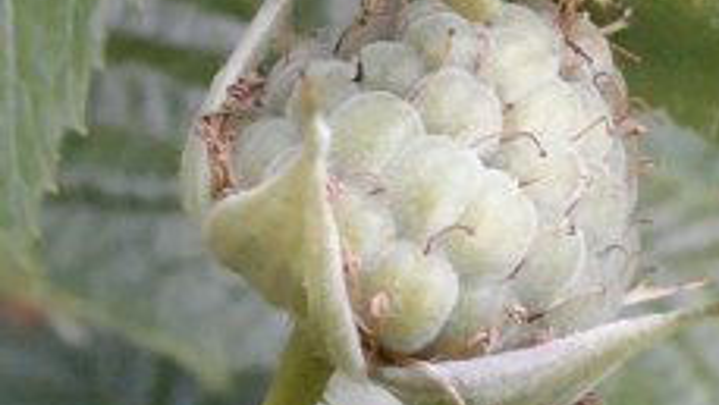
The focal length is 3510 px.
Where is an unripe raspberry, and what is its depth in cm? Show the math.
Pixel: (444, 211)
Endpoints: (274, 73), (626, 356)
Apparent size = sqrt((626 - 274)^2 + (356 - 73)^2) = 452 px
Actual size ≈ 1.4 cm
Distance = focal length * actual size / apparent size = 3510 * 1.4 / 452 = 10.9 cm
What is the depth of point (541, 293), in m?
0.113
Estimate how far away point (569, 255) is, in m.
0.113
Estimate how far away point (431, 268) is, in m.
0.111
